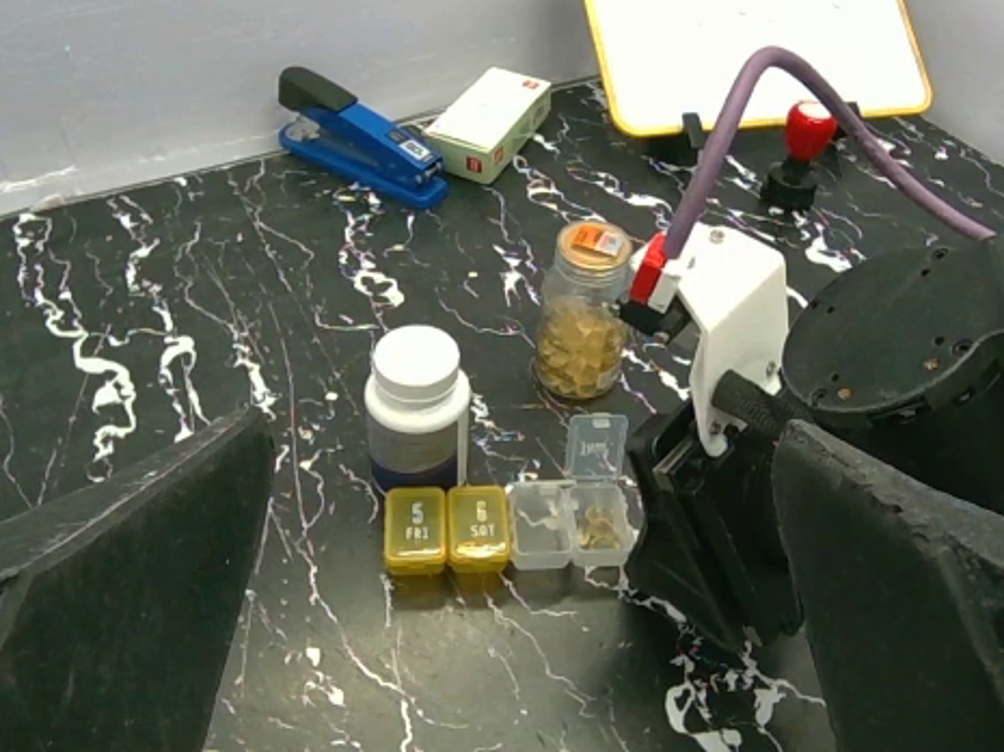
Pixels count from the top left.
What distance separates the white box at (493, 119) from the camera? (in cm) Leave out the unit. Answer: 64.3
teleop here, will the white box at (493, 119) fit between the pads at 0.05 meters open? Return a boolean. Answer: False
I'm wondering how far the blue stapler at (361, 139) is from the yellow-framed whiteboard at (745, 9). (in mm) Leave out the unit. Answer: 344
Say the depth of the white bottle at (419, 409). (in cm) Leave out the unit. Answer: 38.4
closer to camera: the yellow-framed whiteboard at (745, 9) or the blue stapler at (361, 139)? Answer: blue stapler
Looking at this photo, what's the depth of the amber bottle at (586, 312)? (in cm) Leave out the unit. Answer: 44.7
